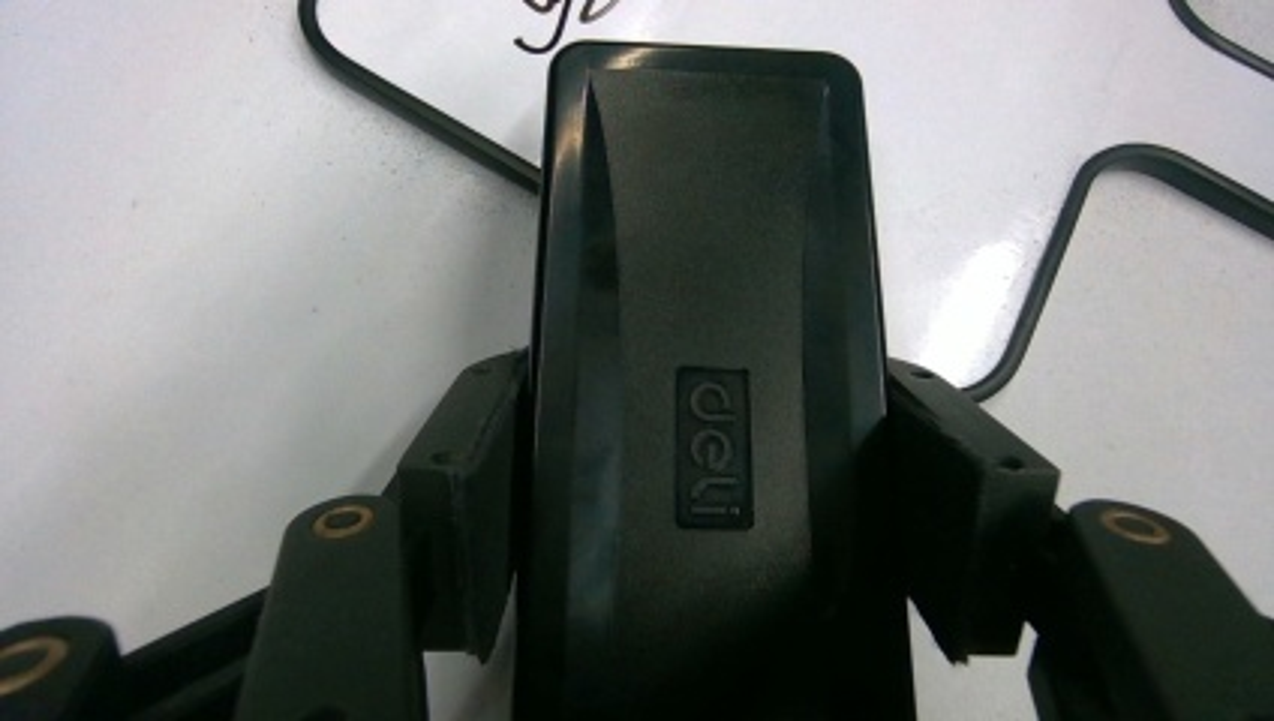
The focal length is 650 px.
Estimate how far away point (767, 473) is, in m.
0.079
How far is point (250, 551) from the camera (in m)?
0.108
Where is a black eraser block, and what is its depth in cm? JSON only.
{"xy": [698, 374], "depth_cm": 8.1}
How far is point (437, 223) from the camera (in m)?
0.128
